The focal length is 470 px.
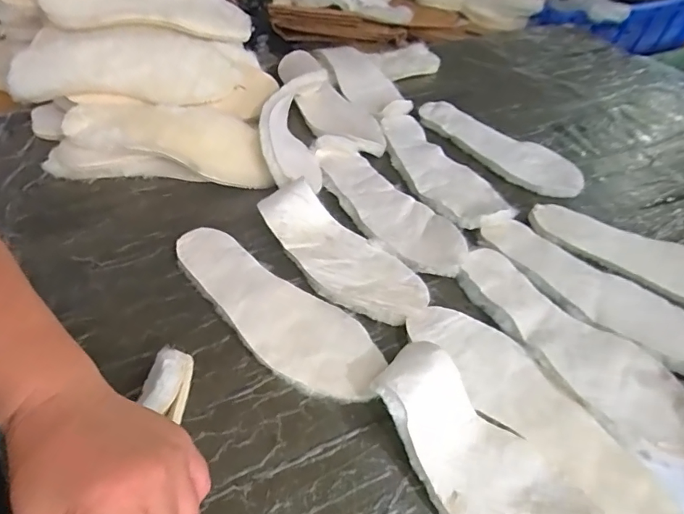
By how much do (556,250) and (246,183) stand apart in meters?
0.40

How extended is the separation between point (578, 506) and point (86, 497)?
0.35 m

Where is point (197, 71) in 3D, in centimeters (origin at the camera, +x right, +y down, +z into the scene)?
(-19.1, -24.5, 61.9)

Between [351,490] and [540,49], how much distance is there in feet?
3.11

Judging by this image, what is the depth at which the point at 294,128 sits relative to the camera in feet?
2.38

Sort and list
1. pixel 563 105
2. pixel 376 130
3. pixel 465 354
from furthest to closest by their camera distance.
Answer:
pixel 563 105 → pixel 376 130 → pixel 465 354

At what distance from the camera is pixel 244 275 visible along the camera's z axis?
51.1 cm

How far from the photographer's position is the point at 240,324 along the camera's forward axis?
47.0 cm

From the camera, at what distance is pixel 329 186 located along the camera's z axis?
2.062ft

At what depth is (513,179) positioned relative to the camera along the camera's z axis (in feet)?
2.22

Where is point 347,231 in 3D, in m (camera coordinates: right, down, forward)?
(0.007, -0.030, 0.571)

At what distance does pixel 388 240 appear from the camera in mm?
566

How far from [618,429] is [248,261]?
398 millimetres

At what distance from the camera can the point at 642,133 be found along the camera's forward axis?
802mm

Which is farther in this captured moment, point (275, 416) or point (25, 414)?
point (275, 416)

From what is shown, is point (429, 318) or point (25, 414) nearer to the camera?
point (25, 414)

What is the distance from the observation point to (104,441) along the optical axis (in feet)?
0.82

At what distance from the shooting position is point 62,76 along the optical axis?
58.8 cm

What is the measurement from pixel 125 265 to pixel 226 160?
0.614 feet

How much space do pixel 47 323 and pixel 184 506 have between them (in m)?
0.15

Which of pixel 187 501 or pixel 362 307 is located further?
pixel 362 307

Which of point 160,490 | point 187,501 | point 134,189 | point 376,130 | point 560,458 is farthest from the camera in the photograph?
point 376,130

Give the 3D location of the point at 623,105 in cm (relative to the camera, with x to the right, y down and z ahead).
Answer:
(51.0, -27.5, 85.1)
